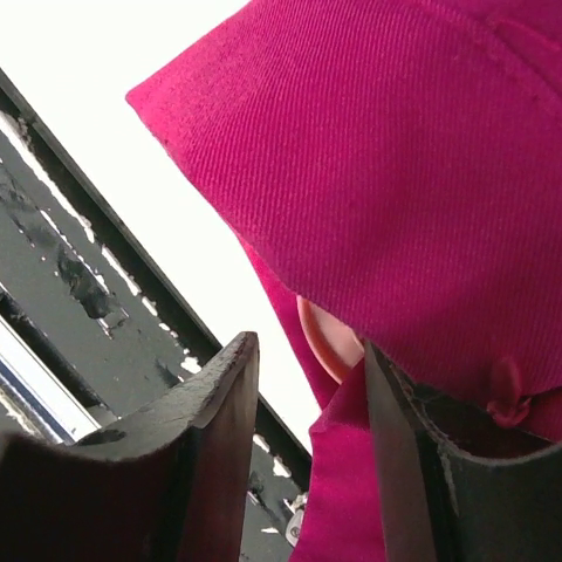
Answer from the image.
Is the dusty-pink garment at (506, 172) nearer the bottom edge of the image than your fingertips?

no

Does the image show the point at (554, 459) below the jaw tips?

yes

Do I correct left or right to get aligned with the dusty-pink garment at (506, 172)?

right

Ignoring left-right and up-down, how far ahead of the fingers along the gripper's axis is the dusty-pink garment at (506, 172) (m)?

approx. 0.008 meters

